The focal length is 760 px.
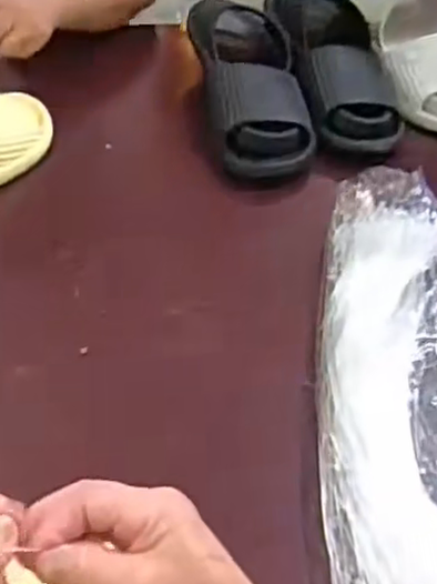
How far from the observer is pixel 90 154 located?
823 mm

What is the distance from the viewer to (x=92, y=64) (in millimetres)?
990

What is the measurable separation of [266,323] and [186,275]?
90 mm

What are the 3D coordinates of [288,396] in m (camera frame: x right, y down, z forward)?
(0.054, 0.081, 0.587)

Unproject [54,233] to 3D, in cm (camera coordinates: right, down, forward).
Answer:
(-15.4, -5.4, 72.3)

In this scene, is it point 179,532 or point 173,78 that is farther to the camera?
point 173,78

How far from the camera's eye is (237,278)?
67.6cm

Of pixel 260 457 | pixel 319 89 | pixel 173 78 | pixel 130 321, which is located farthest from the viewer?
pixel 173 78

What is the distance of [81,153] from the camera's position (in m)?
0.822

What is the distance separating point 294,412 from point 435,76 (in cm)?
51.8

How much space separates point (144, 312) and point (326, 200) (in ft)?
0.775

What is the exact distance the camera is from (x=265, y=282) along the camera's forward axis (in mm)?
672

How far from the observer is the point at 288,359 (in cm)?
61.0

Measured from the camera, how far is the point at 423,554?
19.37 inches

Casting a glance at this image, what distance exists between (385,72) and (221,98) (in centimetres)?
20.6

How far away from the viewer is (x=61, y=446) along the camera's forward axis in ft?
1.934

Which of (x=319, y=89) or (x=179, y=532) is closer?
(x=179, y=532)

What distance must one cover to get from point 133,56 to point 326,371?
0.614 metres

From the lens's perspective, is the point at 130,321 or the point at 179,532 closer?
the point at 179,532

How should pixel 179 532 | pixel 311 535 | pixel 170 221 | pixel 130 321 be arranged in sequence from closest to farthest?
1. pixel 179 532
2. pixel 311 535
3. pixel 130 321
4. pixel 170 221

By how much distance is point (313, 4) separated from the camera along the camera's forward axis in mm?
912

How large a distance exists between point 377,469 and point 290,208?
1.027 ft

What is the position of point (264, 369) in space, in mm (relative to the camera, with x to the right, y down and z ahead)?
(37, 62, 606)
